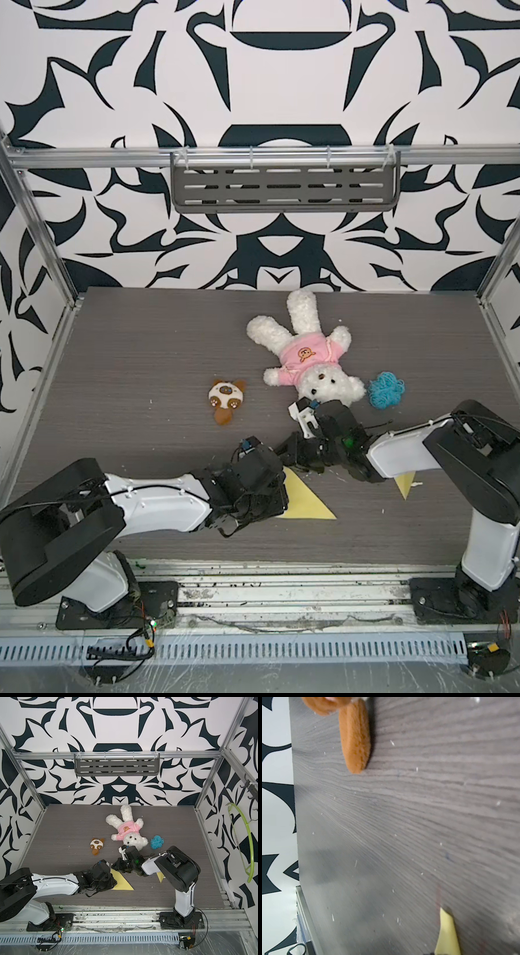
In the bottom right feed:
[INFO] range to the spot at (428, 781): 3.9 in
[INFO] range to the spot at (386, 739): 5.3 in
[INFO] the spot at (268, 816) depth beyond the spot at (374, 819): 17.7 in
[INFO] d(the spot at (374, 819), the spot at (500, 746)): 4.2 in
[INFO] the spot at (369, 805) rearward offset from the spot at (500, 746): 3.9 in
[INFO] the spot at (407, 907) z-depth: 4.7 in
